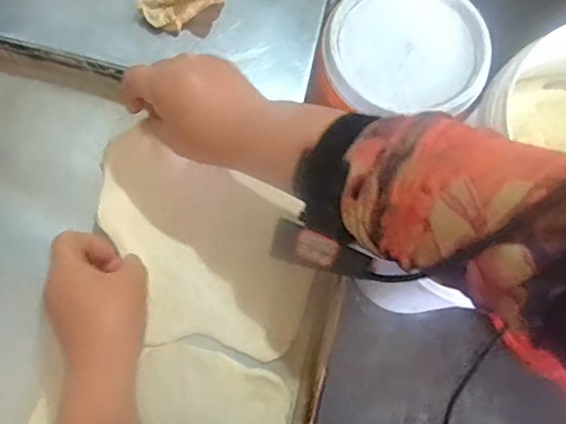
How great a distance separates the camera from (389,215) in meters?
0.321

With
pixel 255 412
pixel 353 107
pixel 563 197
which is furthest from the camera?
pixel 353 107

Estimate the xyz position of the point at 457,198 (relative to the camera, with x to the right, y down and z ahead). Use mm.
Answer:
(89, -6, 303)

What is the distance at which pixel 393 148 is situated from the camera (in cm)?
32.1

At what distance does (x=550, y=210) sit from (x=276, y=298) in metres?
0.226

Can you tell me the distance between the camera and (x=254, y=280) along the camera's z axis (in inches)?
17.98

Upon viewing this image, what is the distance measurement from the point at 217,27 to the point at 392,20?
67.1 cm

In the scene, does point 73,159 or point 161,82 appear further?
point 73,159

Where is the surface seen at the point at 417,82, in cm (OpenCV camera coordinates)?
(25.3, -25.0, 114.0)

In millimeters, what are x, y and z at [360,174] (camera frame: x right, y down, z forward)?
(43, -21, 327)

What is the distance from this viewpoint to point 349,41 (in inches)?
44.48

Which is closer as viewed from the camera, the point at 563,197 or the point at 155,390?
the point at 563,197

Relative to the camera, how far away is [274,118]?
1.228 ft

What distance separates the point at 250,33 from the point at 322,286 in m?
0.268

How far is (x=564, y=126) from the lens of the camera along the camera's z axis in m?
0.806

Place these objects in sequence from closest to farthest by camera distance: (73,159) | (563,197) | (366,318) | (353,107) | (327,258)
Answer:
(563,197), (327,258), (73,159), (353,107), (366,318)

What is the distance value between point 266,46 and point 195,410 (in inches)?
13.92

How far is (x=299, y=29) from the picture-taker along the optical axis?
55.2 cm

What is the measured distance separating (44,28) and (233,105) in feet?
0.923

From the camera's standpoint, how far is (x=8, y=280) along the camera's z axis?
15.98 inches

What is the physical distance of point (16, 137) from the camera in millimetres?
443

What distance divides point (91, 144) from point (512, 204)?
329 millimetres

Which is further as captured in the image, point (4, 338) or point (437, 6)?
point (437, 6)
